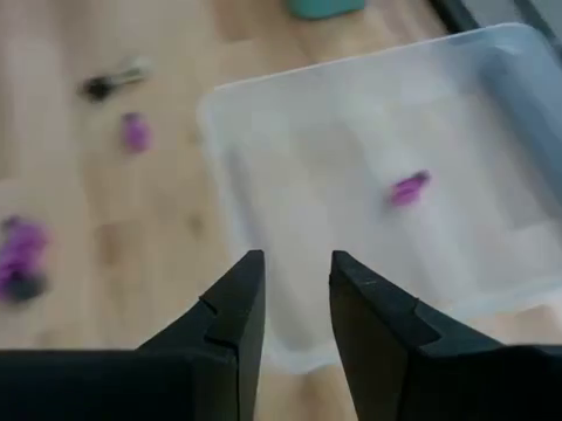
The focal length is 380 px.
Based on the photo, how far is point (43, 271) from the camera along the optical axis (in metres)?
0.270

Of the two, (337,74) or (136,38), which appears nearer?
(337,74)

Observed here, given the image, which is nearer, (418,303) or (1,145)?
(418,303)

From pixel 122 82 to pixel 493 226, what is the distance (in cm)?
33.0

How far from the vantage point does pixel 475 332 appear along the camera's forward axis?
0.066 metres

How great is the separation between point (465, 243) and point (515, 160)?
0.088 m

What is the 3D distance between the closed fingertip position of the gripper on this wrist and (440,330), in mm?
49

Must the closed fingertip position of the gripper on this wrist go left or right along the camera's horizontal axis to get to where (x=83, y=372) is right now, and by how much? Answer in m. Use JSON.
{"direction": "left", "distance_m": 0.024}

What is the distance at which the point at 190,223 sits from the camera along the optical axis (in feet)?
0.943

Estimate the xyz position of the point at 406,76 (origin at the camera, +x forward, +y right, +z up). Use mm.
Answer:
(309, 101, 108)

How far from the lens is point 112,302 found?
0.867 feet

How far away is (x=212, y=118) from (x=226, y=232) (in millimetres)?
84

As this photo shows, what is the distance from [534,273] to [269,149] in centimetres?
21.8

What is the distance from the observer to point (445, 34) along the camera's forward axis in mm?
364

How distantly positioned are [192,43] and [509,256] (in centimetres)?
32.2

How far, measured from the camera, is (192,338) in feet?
0.195

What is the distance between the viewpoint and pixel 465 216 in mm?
296

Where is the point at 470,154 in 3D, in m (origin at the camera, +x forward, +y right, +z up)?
(0.316, 0.154, 0.045)

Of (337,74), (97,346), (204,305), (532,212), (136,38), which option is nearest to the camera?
(204,305)

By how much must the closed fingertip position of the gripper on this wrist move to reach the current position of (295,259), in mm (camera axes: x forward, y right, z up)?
(171, 4, -17)

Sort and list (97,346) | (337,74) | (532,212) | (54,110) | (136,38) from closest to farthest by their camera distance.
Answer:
(97,346), (337,74), (532,212), (54,110), (136,38)

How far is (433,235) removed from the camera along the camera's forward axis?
0.290m

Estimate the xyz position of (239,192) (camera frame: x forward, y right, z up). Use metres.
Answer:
(0.298, -0.033, 0.014)

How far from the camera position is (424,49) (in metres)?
0.279

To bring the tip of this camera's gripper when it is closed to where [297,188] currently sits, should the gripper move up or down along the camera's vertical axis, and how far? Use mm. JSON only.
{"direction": "up", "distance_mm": 36}

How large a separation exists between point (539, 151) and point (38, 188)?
1.309ft

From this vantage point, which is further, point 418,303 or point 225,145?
point 225,145
